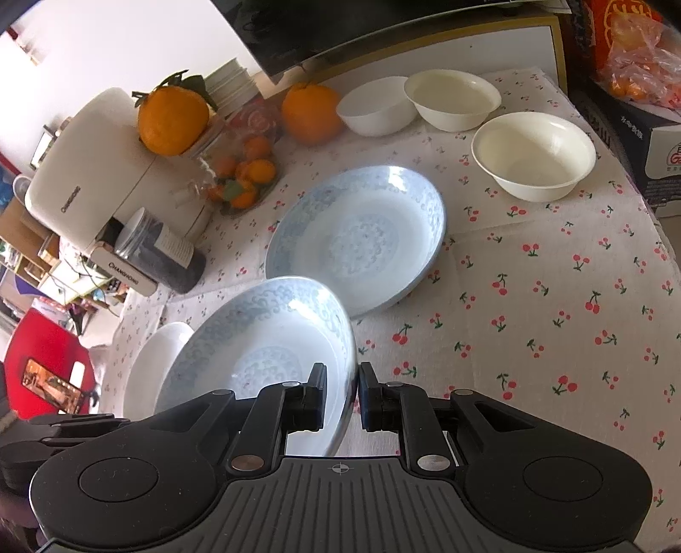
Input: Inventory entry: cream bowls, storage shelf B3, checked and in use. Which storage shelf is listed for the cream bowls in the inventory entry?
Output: The cream bowls are listed for storage shelf B3.
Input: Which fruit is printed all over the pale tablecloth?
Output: Cherries
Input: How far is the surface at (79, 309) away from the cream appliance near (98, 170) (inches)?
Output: approx 66 inches
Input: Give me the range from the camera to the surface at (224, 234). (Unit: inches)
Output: 17 inches from the camera.
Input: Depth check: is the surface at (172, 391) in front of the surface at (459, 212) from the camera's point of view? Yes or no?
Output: yes
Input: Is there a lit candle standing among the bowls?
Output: No, there is no candle among the bowls.
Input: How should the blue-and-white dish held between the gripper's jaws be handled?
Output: Grip it gently but securely by the rim and keep it from knocking against the other dishes, as it could chip or break.
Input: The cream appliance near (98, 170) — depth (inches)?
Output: The camera is 12 inches from the cream appliance near (98, 170).
